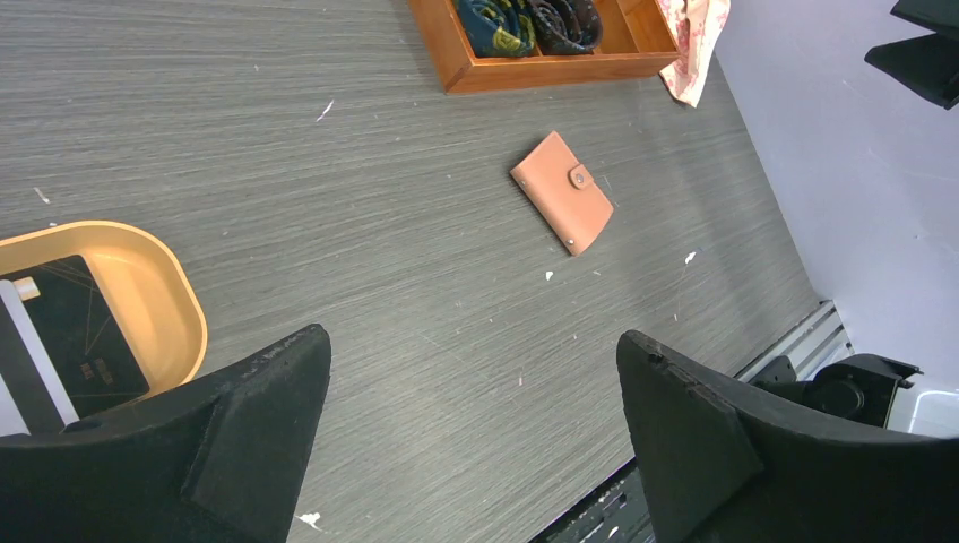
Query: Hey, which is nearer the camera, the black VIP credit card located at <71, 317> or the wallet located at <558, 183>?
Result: the black VIP credit card
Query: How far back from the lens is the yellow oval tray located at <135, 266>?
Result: about 27.8 cm
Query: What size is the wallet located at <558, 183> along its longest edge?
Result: about 10.5 cm
